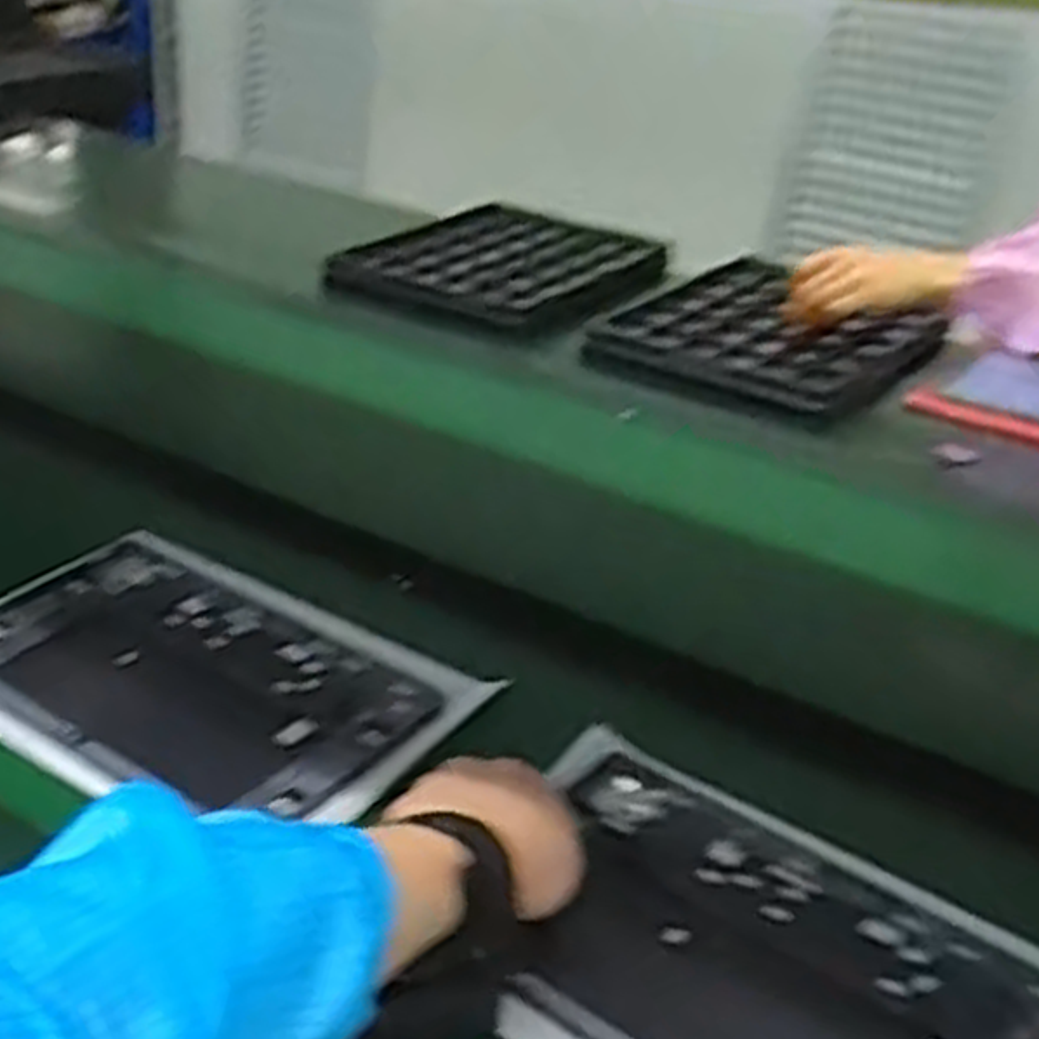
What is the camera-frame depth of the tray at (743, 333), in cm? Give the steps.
Edges: (581, 354), (947, 323)
Real size across the line of sight ≈ 33.3 cm
Size in the image = √((947 − 581)² + (354 − 323)²) = 367 px
Focal length ≈ 1350 px
Distance from the camera = focal length × real size / size in the image = 1350 × 33.3 / 367 = 122.5 cm
